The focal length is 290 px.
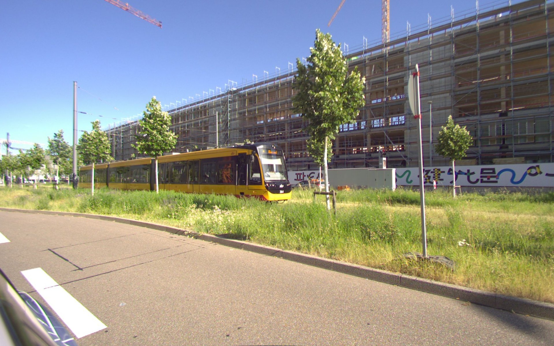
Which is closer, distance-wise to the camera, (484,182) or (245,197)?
(245,197)

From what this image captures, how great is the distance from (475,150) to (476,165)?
7.81 meters

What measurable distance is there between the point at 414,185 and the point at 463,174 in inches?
195

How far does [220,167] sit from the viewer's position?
68.0 ft

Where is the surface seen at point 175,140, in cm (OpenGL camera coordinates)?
(-508, 158, -1504)

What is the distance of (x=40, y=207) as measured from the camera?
482 inches

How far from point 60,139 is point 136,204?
895 inches

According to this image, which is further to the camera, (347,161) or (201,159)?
(347,161)

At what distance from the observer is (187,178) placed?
20230 mm

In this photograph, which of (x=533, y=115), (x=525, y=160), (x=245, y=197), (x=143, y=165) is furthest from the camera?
(x=533, y=115)

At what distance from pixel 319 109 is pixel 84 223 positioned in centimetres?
842

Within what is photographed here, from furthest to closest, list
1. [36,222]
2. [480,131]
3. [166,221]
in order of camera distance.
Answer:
[480,131] → [36,222] → [166,221]

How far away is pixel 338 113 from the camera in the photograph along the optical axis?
751cm

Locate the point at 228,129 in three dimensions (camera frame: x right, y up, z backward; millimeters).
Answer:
(-9361, 8741, -61291)

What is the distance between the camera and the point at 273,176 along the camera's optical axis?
16684 millimetres

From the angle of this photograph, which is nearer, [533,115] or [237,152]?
[237,152]

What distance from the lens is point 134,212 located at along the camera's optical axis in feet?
36.5

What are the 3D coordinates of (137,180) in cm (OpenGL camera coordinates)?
(-1207, -74, -2563)

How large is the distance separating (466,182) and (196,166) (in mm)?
27002

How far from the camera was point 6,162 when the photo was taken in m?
47.0

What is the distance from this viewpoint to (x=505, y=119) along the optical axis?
3302 cm

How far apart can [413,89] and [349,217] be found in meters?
3.64

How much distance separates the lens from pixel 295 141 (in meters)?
51.1
